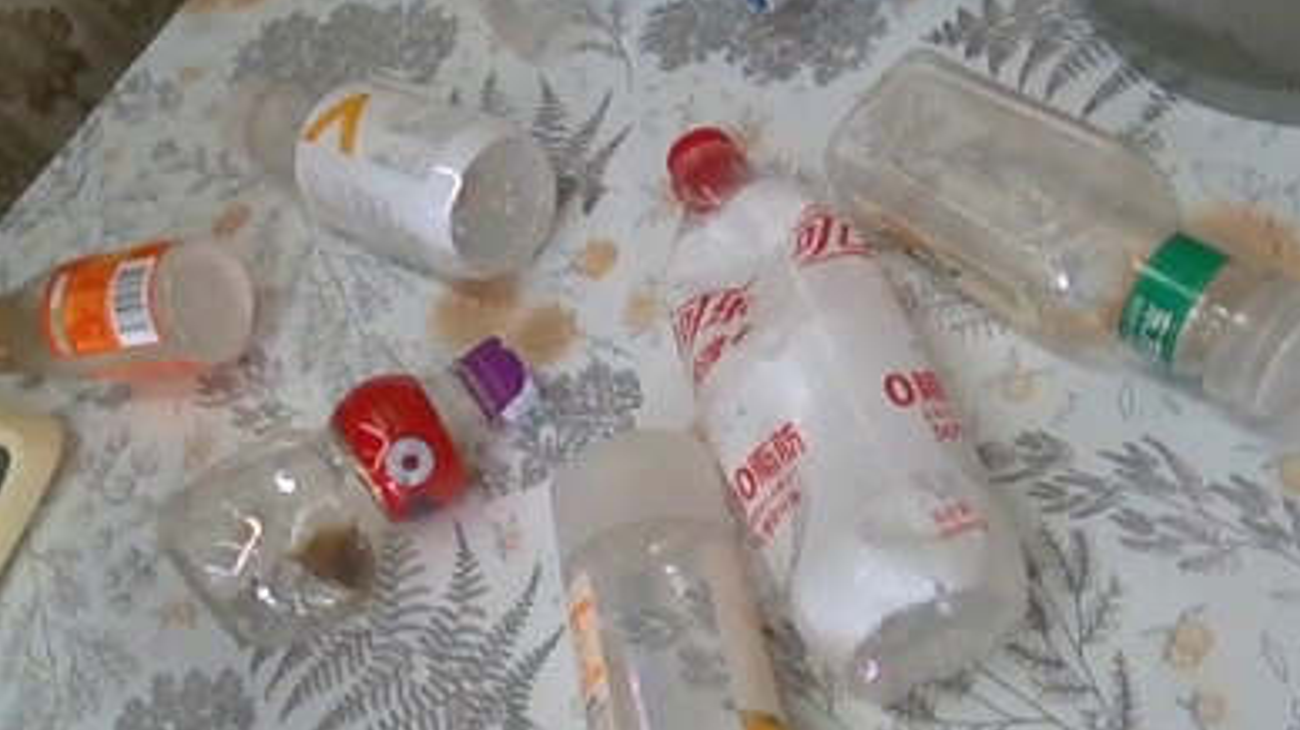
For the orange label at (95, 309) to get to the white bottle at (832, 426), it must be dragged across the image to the right.
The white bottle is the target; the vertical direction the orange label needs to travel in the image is down.
